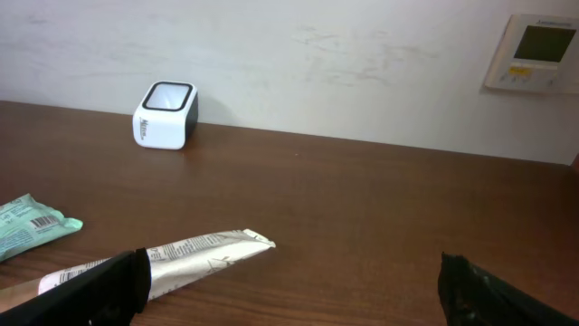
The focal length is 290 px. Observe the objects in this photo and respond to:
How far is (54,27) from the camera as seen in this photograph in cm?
57.5

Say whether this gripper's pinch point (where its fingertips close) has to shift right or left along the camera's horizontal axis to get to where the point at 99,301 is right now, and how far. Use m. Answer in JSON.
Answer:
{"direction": "left", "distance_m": 0.048}

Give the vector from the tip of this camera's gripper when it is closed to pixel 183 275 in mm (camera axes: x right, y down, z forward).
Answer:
(-89, 63, 156)

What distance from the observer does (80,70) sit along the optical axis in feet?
2.005

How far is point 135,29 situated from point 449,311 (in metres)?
0.659

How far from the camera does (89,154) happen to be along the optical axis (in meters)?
0.487

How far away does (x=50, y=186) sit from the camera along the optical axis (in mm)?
400

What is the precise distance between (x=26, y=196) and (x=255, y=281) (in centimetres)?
28.6

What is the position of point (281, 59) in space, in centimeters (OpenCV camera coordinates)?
(-1.0, -19.8, 56.7)

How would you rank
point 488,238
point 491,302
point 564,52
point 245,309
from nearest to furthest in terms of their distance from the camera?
point 491,302 < point 245,309 < point 488,238 < point 564,52

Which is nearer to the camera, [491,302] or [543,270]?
[491,302]

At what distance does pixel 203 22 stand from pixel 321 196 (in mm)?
393

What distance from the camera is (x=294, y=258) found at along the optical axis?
0.327 meters

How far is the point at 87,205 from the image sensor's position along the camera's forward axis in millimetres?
375

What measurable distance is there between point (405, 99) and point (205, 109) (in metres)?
0.413

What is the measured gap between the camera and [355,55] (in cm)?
55.2

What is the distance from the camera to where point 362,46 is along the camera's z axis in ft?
1.783

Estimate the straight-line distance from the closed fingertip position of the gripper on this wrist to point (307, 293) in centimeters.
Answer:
21.6

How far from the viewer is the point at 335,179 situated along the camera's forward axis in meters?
0.484

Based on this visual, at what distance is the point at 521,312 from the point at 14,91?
89.9cm

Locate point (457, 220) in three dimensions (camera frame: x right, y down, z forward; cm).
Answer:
(24.2, 8.3, 41.4)

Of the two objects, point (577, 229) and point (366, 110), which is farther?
point (366, 110)

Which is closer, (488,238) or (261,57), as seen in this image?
(488,238)

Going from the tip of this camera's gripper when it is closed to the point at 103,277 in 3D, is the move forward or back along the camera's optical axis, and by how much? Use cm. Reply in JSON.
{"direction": "back", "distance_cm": 1.9}

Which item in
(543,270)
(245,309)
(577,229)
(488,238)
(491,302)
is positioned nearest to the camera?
(491,302)

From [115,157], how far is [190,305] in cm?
32.6

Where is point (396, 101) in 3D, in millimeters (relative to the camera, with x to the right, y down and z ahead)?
(220, -120, 586)
